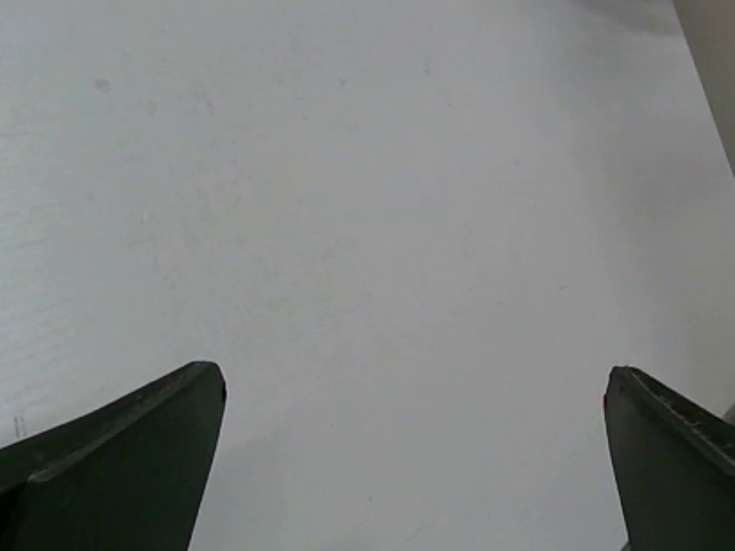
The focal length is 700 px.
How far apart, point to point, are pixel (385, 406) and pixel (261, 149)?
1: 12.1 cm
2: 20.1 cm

1

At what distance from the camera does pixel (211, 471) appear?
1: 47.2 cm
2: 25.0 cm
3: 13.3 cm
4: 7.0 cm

2

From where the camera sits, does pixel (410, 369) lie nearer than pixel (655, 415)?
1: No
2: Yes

1

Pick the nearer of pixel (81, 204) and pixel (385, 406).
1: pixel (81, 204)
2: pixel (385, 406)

1

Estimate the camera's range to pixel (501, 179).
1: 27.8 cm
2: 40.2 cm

2

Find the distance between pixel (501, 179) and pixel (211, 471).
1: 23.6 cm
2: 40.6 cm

1

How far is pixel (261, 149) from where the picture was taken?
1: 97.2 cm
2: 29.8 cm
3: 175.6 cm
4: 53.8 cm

2

